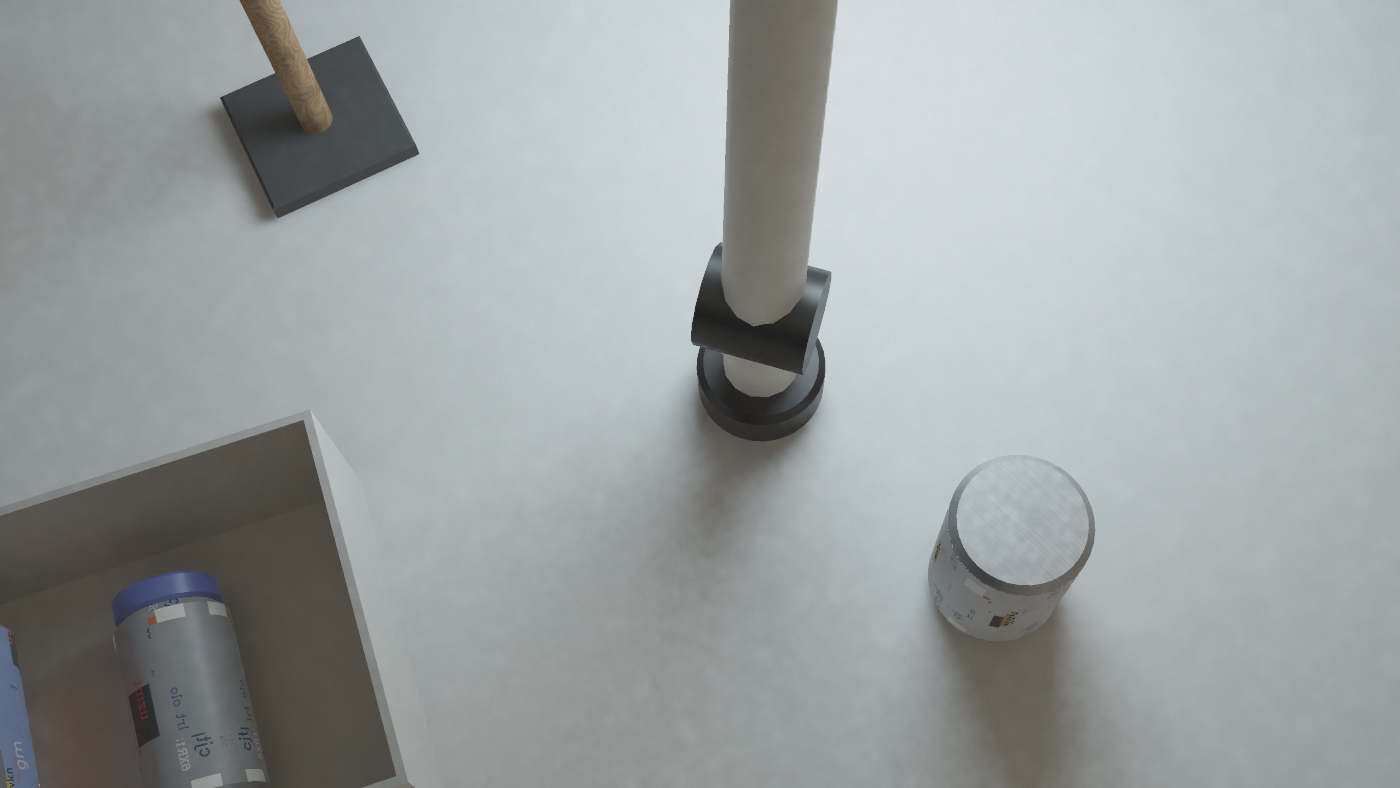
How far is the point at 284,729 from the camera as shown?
2.977 ft

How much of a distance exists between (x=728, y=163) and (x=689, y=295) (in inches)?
10.02

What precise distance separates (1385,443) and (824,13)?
0.496m

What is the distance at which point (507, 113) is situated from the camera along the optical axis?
105.0cm

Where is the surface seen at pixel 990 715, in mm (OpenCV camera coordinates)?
(159, 176, 901)

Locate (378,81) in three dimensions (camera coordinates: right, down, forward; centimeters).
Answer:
(-20.4, -19.8, 104.5)

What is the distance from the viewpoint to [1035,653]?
35.95 inches

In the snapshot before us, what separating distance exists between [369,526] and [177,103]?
0.327 meters

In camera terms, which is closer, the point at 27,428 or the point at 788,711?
the point at 788,711

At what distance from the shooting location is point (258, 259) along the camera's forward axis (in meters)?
1.018

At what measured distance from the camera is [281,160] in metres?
1.026

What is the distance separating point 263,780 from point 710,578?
26.4 cm

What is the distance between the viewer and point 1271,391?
0.965 m

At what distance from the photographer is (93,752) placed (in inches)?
35.67

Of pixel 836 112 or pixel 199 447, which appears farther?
pixel 836 112

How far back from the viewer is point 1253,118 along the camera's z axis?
1033 millimetres

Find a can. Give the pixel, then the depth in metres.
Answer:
[1010,547], 0.822 metres
